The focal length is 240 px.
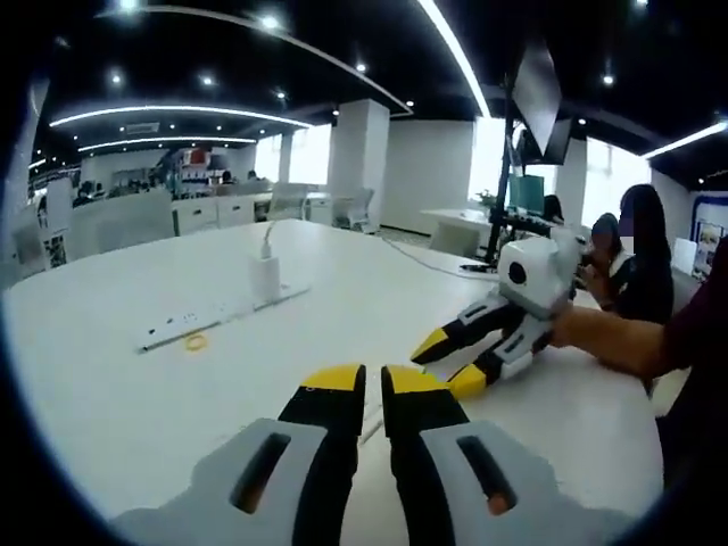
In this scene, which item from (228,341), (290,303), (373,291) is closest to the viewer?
(228,341)

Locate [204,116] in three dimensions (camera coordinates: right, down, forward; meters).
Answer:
(-3.801, -3.421, 3.713)

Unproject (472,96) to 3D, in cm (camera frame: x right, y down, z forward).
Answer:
(177.2, -296.5, 315.6)

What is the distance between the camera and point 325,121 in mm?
4827

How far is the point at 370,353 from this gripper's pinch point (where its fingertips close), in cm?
15.3

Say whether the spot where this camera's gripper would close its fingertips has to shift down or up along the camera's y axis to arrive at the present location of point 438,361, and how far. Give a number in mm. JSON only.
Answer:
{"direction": "down", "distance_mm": 58}

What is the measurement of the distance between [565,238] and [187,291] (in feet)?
1.756

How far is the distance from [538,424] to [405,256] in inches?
21.41

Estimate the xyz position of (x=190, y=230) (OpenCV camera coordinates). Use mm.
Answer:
(-1635, -329, 1728)

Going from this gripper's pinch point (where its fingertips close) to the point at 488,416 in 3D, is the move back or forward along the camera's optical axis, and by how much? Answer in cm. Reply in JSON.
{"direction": "forward", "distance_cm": 5.8}

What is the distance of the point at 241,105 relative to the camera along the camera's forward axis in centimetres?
360.9

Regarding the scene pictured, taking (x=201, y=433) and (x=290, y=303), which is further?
(x=290, y=303)

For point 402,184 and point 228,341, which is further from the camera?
point 402,184

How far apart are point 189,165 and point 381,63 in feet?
15.665

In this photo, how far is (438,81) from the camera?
115.51 inches

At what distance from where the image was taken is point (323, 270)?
50.7cm

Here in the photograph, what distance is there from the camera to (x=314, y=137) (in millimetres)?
5122

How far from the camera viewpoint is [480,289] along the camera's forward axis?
18.89 inches

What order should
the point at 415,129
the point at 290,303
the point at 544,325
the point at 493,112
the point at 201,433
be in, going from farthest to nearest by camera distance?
the point at 415,129
the point at 493,112
the point at 290,303
the point at 544,325
the point at 201,433

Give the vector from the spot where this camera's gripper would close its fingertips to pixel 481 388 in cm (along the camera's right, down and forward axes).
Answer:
(10.7, 6.5, 6.6)

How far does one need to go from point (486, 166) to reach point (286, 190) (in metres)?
3.594

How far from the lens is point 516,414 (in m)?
0.178

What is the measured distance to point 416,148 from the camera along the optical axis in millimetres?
4510

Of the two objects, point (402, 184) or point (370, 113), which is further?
point (402, 184)

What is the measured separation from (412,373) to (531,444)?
0.177 meters

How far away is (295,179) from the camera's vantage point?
216.18 inches

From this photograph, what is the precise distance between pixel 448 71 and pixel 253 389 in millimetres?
4032
